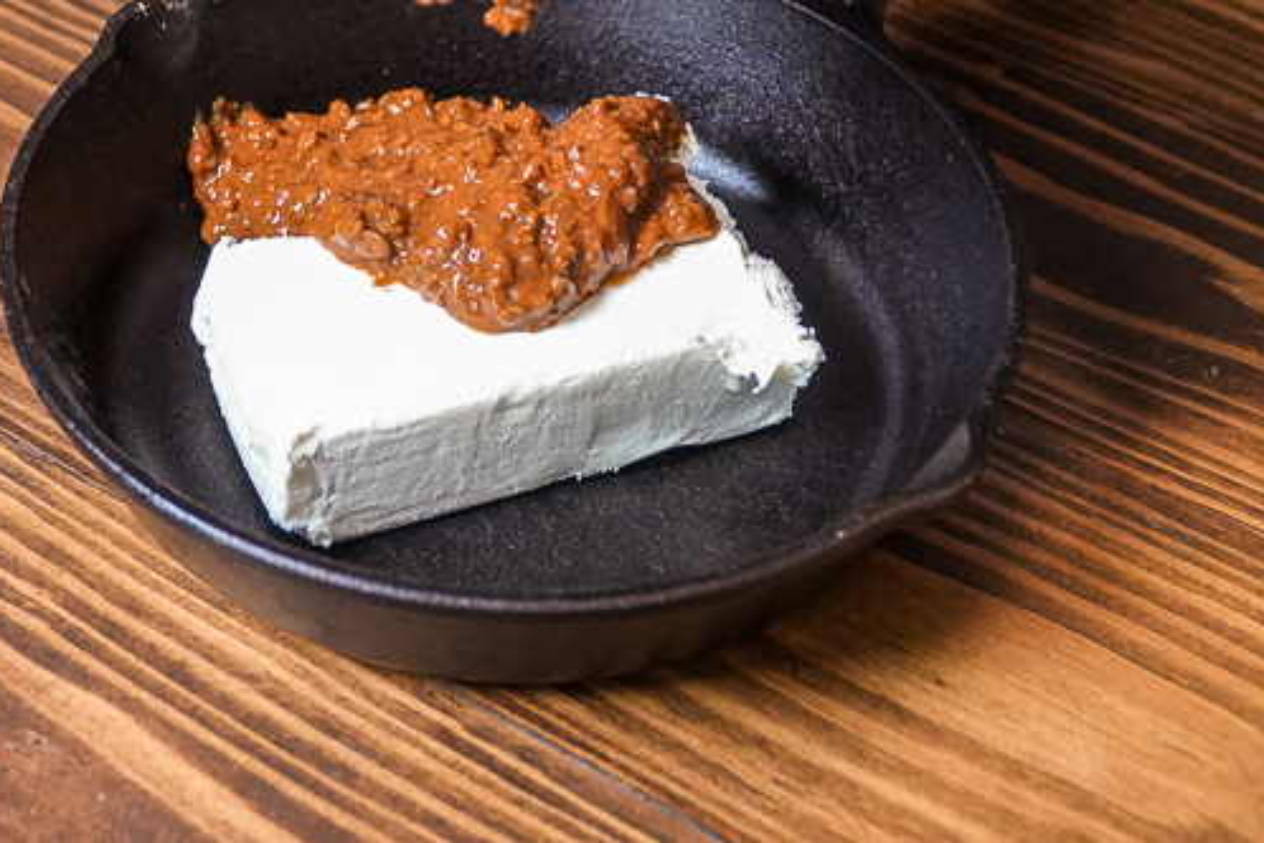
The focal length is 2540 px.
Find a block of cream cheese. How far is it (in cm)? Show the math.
Location: (473, 394)
Endpoints: (219, 399), (818, 354)
Apparent size = √((818 - 219)² + (399 - 354)²) = 601 px
True size ≈ 12.5 cm
Distance = focal length · true size / apparent size = 2540 · 12.5 / 601 = 52.8 cm
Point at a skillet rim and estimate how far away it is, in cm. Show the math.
Location: (539, 603)
Endpoints: (6, 313), (1011, 382)
Apparent size = √((1011 - 6)² + (382 - 313)²) = 1007 px
True size ≈ 18.3 cm
Distance = focal length · true size / apparent size = 2540 · 18.3 / 1007 = 46.2 cm
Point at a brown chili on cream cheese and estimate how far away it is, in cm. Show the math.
Location: (458, 196)
Endpoints: (189, 166), (717, 222)
Apparent size = √((717 - 189)² + (222 - 166)²) = 531 px
True size ≈ 11.4 cm
Distance = focal length · true size / apparent size = 2540 · 11.4 / 531 = 54.5 cm
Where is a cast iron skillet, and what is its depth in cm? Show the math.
Location: (767, 158)
Endpoints: (21, 349), (1011, 219)
Apparent size = √((1011 - 21)² + (349 - 219)²) = 998 px
True size ≈ 22.1 cm
Distance = focal length · true size / apparent size = 2540 · 22.1 / 998 = 56.2 cm
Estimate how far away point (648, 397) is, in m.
0.533
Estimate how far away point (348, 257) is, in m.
0.541
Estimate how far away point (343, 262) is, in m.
0.543
